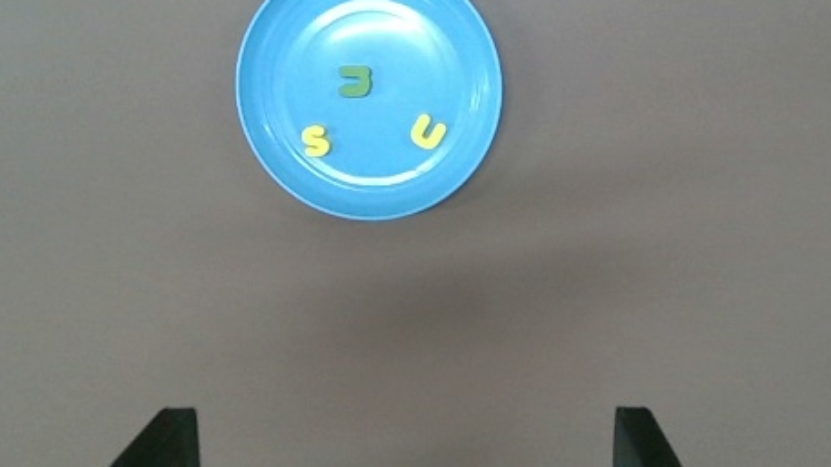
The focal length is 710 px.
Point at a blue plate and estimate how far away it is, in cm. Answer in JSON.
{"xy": [368, 62], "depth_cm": 53.8}
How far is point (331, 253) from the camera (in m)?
0.57
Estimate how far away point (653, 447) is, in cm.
12.9
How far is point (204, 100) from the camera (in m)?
0.55
